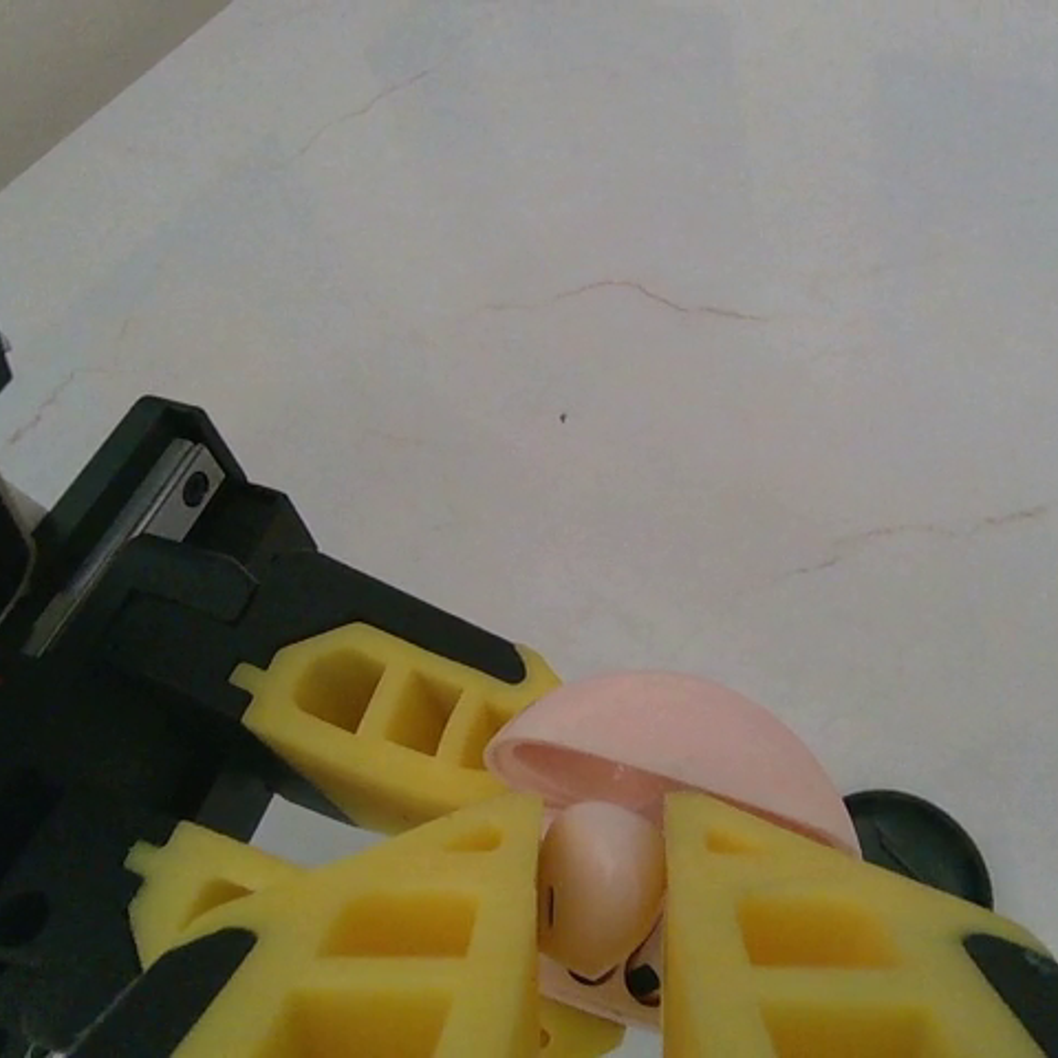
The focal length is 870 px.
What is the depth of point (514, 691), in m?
0.123
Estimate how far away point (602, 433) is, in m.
0.329
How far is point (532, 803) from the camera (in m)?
0.087
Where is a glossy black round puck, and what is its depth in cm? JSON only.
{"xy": [909, 836], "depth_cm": 22.0}
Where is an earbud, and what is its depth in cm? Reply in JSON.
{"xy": [600, 854], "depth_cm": 8.5}
